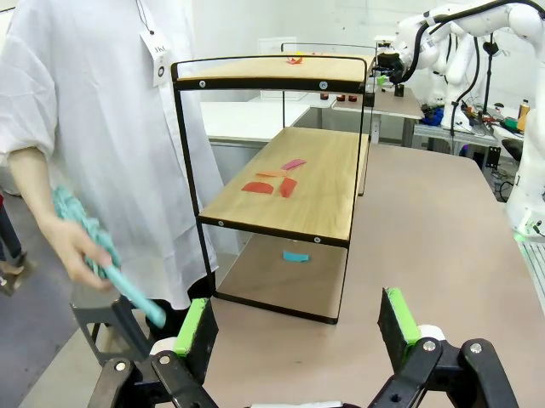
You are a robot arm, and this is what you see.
Depth to the point at x=63, y=246, please. 37.3 cm
camera to the point at x=139, y=17 distance pls 43.3 cm
What's the depth to the point at x=524, y=306? 41.2 cm
